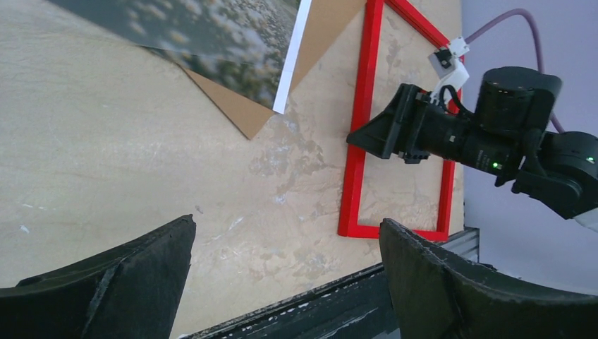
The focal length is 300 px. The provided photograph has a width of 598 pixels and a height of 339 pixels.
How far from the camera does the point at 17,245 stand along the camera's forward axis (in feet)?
0.82

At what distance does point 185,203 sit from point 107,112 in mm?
118

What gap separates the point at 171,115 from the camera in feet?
1.06

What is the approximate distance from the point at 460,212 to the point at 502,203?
0.11 metres

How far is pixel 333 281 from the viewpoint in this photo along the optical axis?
1.568 ft

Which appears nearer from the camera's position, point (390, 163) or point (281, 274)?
point (281, 274)

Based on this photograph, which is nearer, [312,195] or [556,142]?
[556,142]

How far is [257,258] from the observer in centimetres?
39.1

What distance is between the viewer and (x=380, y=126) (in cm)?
42.0

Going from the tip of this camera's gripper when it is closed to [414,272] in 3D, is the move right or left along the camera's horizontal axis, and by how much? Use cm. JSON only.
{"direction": "right", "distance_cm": 4.5}

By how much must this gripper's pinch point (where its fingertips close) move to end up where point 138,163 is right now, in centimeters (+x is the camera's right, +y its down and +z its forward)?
(-15.9, -3.3, 15.6)

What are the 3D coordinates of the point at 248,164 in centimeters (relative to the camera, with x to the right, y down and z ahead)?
(-6.9, -0.9, 38.1)

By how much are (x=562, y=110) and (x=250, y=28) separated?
0.69 meters

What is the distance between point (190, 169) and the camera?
0.34 metres

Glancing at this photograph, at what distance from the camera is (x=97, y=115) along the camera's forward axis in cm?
28.1

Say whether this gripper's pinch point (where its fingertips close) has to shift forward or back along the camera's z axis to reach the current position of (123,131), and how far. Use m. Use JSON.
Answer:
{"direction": "forward", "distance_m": 0.146}

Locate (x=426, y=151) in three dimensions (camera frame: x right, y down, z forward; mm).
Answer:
(168, -28, 412)

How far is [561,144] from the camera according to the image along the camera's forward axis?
0.32m

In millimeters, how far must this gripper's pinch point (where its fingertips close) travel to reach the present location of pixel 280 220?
269

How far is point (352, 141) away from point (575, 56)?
566 millimetres

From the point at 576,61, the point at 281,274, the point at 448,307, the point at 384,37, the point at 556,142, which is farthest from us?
the point at 576,61

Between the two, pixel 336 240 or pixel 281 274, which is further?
pixel 336 240

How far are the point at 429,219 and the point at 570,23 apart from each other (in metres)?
0.51

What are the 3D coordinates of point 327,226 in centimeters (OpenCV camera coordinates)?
(3.7, 8.3, 46.8)

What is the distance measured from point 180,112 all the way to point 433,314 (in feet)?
1.03

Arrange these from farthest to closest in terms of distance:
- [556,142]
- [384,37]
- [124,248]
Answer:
[384,37], [556,142], [124,248]

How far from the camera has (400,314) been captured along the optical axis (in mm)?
115
